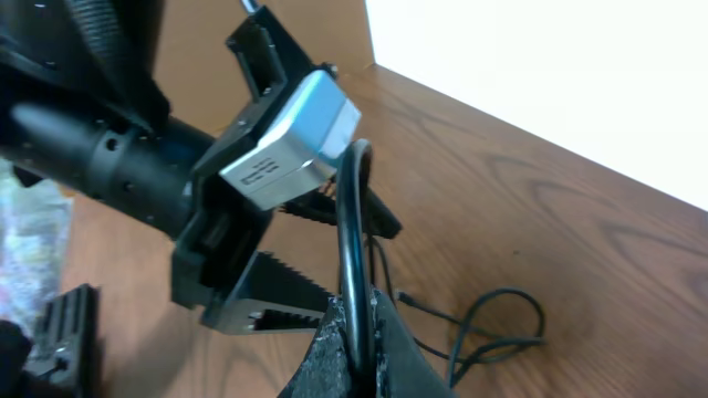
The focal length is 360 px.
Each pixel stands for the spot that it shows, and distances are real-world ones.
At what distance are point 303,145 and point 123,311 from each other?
0.530m

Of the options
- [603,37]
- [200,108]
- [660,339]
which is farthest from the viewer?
[200,108]

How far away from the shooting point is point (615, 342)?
0.345 meters

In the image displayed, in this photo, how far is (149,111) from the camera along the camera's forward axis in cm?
16.5

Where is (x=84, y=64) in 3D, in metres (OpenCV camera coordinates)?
(-0.104, -0.052, 0.139)

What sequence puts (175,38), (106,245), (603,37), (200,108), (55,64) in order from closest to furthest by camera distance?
(55,64)
(603,37)
(106,245)
(175,38)
(200,108)

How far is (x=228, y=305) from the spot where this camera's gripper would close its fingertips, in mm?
83

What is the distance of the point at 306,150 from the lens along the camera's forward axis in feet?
0.386

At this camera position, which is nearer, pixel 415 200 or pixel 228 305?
pixel 228 305

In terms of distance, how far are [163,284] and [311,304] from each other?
457 mm

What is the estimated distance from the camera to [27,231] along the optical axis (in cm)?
79.5

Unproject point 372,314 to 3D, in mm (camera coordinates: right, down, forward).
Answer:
(5, 25, 76)

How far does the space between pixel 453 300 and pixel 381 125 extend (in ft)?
1.366

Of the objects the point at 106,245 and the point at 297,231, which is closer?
the point at 297,231

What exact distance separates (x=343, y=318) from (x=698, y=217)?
54.3 centimetres

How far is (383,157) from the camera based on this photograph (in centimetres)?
64.7

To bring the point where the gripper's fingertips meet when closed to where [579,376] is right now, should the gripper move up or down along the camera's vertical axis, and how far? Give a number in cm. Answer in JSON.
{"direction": "down", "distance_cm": 13.2}

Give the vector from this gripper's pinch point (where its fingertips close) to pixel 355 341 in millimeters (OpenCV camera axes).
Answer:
(1, -6, -23)

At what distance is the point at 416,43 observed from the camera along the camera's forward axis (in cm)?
77.7

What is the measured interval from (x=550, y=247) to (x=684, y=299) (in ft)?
0.421

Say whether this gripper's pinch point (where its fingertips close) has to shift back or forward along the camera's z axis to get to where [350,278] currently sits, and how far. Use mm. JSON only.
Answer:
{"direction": "back", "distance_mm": 17}

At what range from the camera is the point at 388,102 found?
0.796 meters

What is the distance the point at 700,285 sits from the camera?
368 millimetres

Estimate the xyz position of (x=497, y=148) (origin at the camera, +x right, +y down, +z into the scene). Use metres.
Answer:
(0.246, -0.081, 0.599)

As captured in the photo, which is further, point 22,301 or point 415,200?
point 22,301

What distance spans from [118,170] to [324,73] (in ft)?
0.347

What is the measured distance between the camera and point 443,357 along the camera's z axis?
1.209 feet
